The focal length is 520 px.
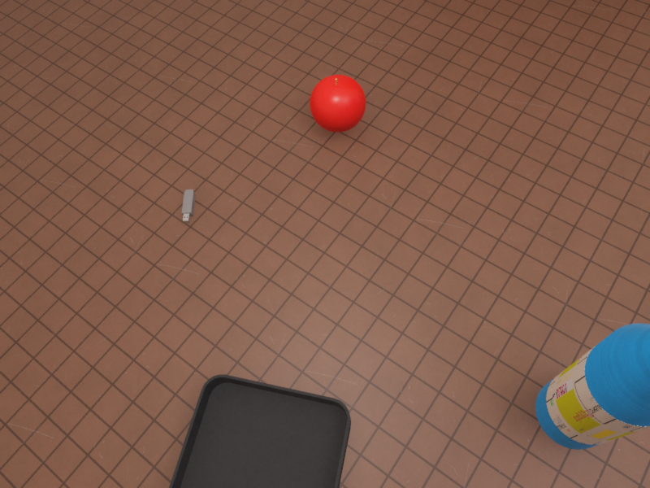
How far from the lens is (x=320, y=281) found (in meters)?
0.674

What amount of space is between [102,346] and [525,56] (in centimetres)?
76.0

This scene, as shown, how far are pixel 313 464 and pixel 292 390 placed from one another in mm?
81

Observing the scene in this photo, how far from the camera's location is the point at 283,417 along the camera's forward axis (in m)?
0.593

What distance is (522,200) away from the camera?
71.0cm

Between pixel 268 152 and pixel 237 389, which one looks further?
pixel 268 152

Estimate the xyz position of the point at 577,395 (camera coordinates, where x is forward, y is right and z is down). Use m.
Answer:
(0.468, 0.227, 0.136)

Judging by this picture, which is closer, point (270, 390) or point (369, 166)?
point (270, 390)

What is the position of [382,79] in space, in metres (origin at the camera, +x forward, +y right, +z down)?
(0.835, 0.092, -0.264)

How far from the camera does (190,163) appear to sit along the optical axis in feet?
2.560

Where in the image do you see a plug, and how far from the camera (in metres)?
(188, 205), 0.731 metres

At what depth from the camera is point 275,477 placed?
564 millimetres

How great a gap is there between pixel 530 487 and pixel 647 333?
0.244 meters

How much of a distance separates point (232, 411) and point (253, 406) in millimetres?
25

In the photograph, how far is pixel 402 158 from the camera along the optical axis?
75.8cm

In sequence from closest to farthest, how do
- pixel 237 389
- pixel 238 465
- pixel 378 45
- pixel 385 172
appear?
pixel 238 465, pixel 237 389, pixel 385 172, pixel 378 45

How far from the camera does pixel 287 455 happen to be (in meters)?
0.574

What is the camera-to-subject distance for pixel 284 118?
2.657ft
